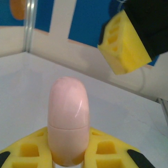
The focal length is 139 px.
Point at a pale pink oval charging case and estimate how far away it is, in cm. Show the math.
Location: (68, 119)
Endpoints: (47, 121), (89, 121)
Apparent size = 89 - 47 = 42 px
Physical size: about 1.9 cm
Depth = focal length * physical size / apparent size = 139 * 1.9 / 42 = 6.3 cm
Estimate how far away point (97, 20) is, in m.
0.621
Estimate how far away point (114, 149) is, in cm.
6.4
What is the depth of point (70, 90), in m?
0.063
